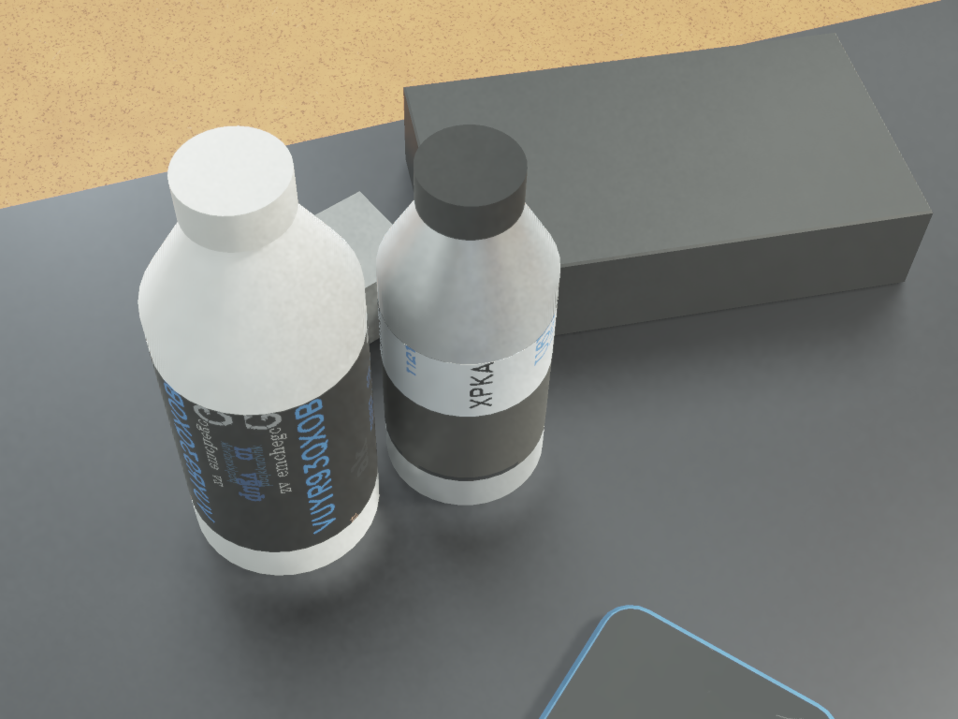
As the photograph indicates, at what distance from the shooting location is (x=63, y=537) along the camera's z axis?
1.445 ft

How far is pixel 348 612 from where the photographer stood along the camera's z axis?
1.401 ft

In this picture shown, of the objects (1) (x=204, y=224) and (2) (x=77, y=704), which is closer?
(1) (x=204, y=224)

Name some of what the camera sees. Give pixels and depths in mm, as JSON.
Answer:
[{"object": "bottle", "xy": [262, 358], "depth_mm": 349}]

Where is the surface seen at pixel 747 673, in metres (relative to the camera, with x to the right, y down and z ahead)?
(0.080, 0.093, 0.409)

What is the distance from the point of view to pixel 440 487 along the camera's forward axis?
0.444 metres

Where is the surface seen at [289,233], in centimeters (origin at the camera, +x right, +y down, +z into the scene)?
(-4.7, -3.1, 34.3)

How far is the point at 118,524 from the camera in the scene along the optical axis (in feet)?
1.456

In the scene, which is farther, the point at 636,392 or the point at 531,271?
the point at 636,392

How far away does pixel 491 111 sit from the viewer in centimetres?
50.5

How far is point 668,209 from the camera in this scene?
18.82 inches

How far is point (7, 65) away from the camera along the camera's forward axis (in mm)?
1666

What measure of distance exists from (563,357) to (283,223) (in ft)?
0.570

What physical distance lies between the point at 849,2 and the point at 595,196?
1.416 m

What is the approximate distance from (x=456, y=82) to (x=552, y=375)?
0.388ft

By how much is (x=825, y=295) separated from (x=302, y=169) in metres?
0.205

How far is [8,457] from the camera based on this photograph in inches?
18.04

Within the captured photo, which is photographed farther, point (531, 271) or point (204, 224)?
point (531, 271)
